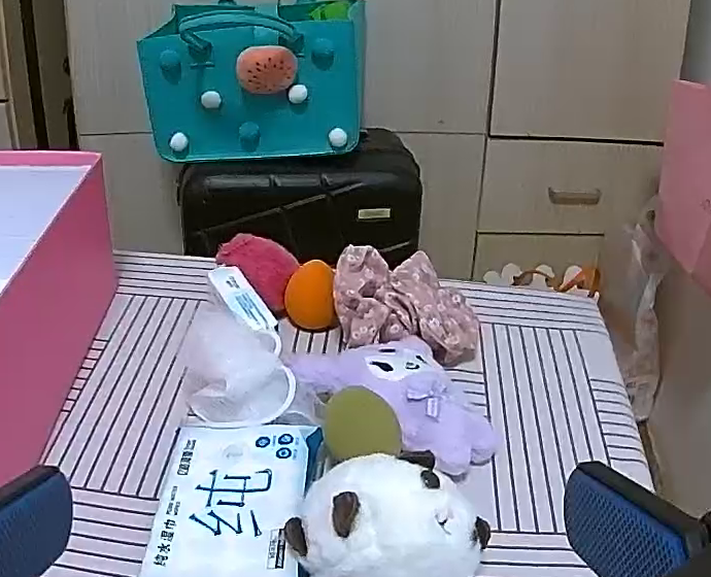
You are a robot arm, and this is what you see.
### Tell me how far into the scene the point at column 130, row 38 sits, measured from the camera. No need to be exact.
44 inches.

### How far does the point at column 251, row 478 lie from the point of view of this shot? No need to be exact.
14 inches.

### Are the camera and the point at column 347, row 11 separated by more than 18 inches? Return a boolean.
True

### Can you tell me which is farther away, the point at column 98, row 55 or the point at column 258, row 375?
The point at column 98, row 55.

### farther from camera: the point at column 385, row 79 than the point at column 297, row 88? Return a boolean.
True

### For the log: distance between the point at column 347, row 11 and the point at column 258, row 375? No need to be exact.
30 inches.

